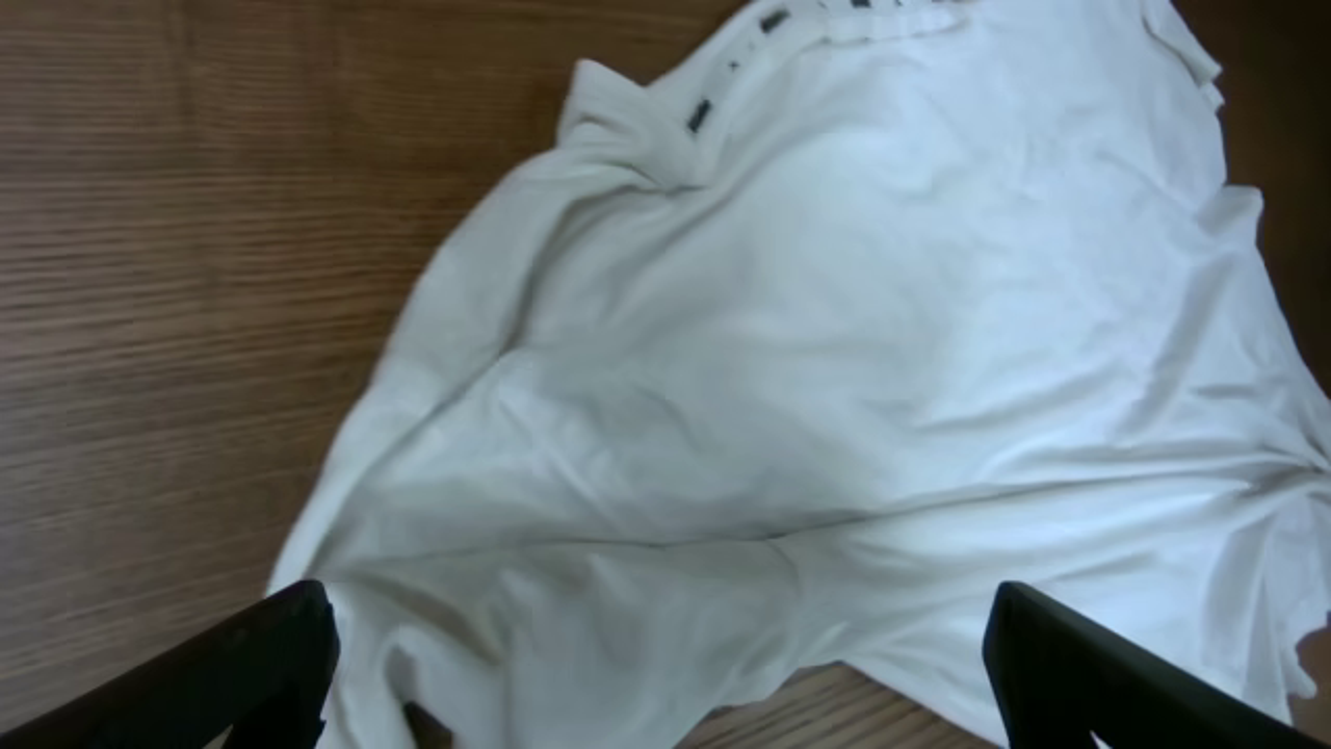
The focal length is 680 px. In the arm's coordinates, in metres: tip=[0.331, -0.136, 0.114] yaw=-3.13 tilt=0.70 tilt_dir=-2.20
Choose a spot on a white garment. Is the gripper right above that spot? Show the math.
White garment: pixel (839, 363)
Going straight down, the gripper lands at: (477, 517)
Gap right in the image ≈ 0.146 m
Gap up in the image ≈ 0.055 m
Image right, in the arm's axes = (cos(yaw), sin(yaw)) = (cos(-3.13), sin(-3.13)) = (-1.000, -0.012)
Image up, in the arm's axes = (-sin(yaw), cos(yaw)) = (0.012, -1.000)
Move = gap right × image right + gap up × image up = 0.146 × (-1.000, -0.012) + 0.055 × (0.012, -1.000) = (-0.145, -0.057) m
Target = tip + move = (0.331, -0.136) + (-0.145, -0.057) = (0.186, -0.193) m
Distance to move = √((-0.145)² + (-0.057)²) = 0.156 m
Lined up (within 0.02 m)? 0.156 ≥ 0.02, so no
